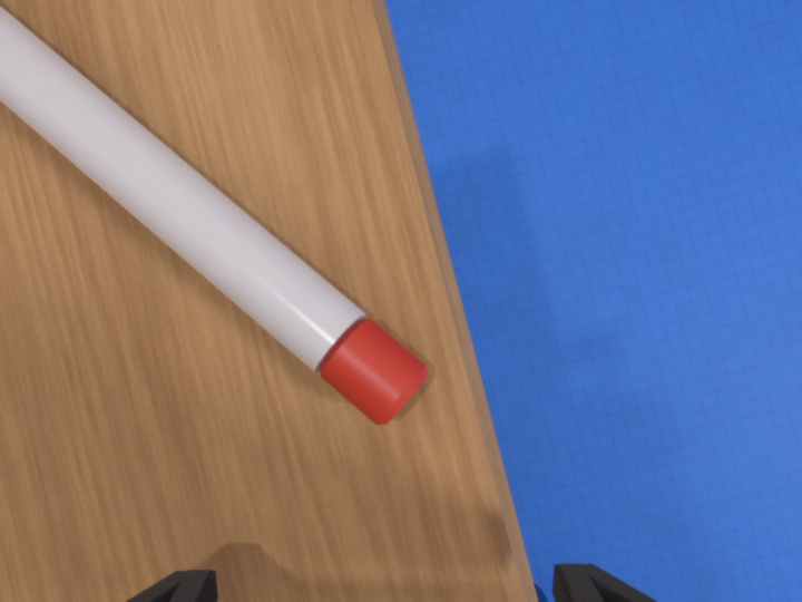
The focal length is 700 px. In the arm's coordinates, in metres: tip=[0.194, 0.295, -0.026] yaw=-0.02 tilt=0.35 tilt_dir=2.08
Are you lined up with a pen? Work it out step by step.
Pen: at (206, 227)
Going straight down, the gripper lands at: (396, 555)
Gap right in the picture ≈ -0.024 m
Gap up in the picture ≈ 0.047 m
Picture right, in the arm's axes = (cos(yaw), sin(yaw)) = (cos(-0.02), sin(-0.02)) = (1.000, -0.020)
Picture up, in the arm's axes = (-sin(yaw), cos(yaw)) = (0.020, 1.000)
Move = gap right × picture right + gap up × picture up = -0.024 × (1.000, -0.020) + 0.047 × (0.020, 1.000) = (-0.023, 0.047) m
Goal = tip + move = (0.194, 0.295) + (-0.023, 0.047) = (0.171, 0.342) m
Distance to move = √((-0.023)² + 0.047²) = 0.052 m
Lined up (within 0.02 m)? 0.052 ≥ 0.02, so no
